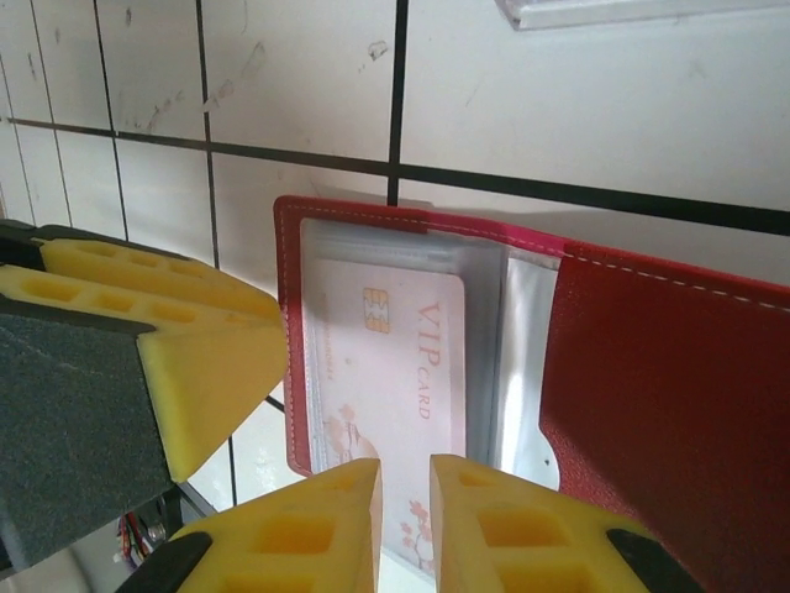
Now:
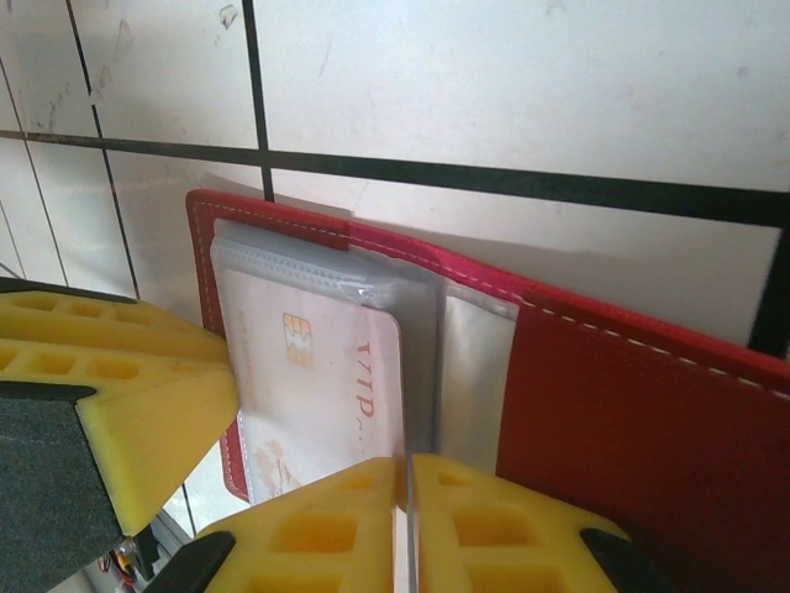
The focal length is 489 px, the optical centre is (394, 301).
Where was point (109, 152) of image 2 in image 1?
[215, 154]
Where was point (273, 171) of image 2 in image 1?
[401, 181]
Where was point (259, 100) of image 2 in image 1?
[397, 121]
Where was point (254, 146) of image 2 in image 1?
[385, 159]
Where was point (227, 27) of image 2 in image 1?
[375, 59]
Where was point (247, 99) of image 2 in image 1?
[384, 119]
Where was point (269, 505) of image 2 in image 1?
on the gripper
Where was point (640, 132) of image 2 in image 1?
[758, 171]
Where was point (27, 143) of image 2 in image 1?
[116, 141]
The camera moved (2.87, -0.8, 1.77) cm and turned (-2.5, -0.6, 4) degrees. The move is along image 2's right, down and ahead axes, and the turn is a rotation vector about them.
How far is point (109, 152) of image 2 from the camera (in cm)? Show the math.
In image 1: (215, 154)
Lens distortion: small
Without the rotation = (215, 154) rotated by (2.5, 0.6, -4) degrees = (208, 144)
Disparity in x = 208 - 109 = 99 px
Pixels from centre = 208 - 394 = -186 px
Depth = (focal length * move right - pixels from centre * move ahead) / disparity = (489 * 2.87 - (-186) * 1.77) / 99 = (1403.43 - (-329.22)) / 99 = 1732.65 / 99 = 17.5 cm
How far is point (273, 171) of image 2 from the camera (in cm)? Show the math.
In image 1: (401, 181)
Lens distortion: small
Without the rotation = (401, 181) rotated by (2.5, 0.6, -4) degrees = (397, 158)
Disparity in x = 397 - 273 = 124 px
Pixels from centre = 397 - 394 = 3 px
Depth = (focal length * move right - pixels from centre * move ahead) / disparity = (489 * 2.87 - 3 * 1.77) / 124 = (1403.43 - 5.31) / 124 = 1398.12 / 124 = 11.3 cm
